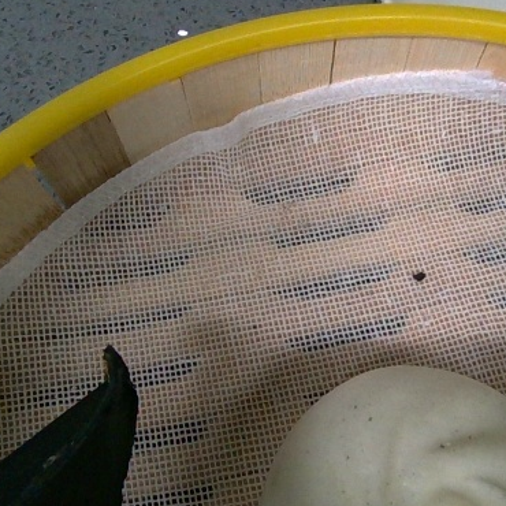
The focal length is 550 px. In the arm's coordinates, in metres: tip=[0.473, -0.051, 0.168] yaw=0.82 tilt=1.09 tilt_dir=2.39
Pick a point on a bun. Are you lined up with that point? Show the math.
Bun: pixel (424, 487)
Spot straight below the gripper: (354, 392)
Offset right in the image ≈ 0.009 m
Offset up in the image ≈ -0.019 m
Image right, in the arm's axes = (cos(yaw), sin(yaw)) = (cos(0.82), sin(0.82)) = (0.682, 0.731)
Image up, in the arm's axes = (-sin(yaw), cos(yaw)) = (-0.731, 0.682)
Move = offset right × image right + offset up × image up = 0.009 × (0.682, 0.731) + (-0.019) × (-0.731, 0.682) = (0.020, -0.006) m
Goal = tip + move = (0.473, -0.051) + (0.020, -0.006) = (0.493, -0.057) m
Length of the move = √(0.020² + (-0.006)²) = 0.021 m
Lined up (within 0.02 m)? 0.021 ≥ 0.02, so no
